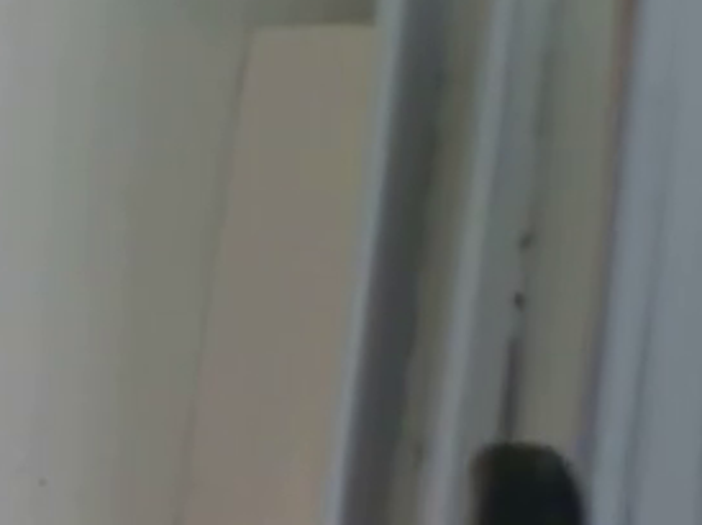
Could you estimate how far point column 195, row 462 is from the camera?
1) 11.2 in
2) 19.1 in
1
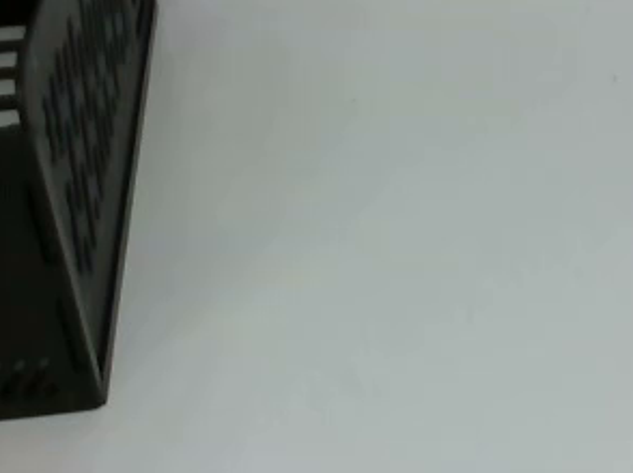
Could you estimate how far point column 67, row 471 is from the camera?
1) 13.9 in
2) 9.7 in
1
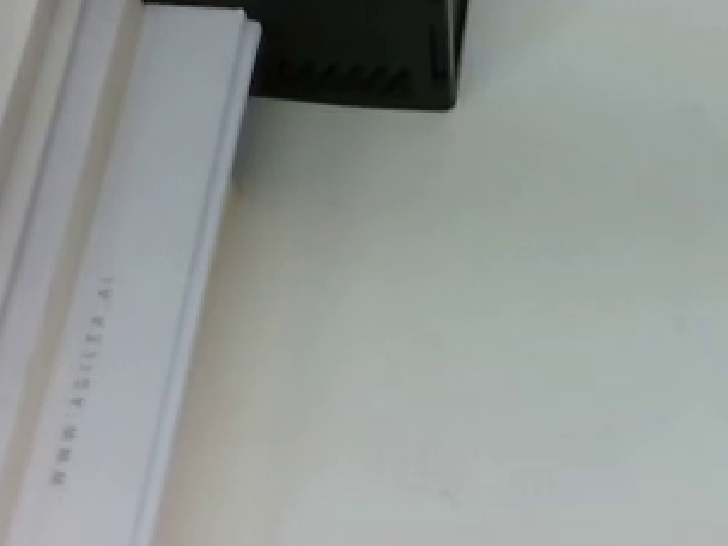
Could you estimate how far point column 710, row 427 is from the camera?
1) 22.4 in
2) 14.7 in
2
